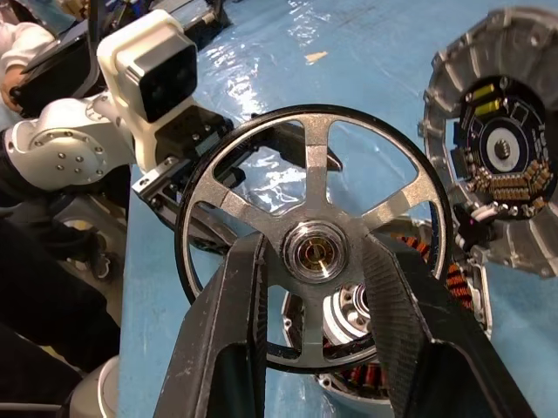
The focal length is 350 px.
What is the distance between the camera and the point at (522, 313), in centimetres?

I'd estimate 15.7 cm.

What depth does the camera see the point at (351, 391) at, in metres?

Estimated at 0.150 m.

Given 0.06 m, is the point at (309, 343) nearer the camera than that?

no

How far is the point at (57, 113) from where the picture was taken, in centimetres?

Somewhere near 25.3 cm.

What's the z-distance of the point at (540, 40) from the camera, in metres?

I'd say 0.099 m.

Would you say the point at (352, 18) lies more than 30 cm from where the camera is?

yes

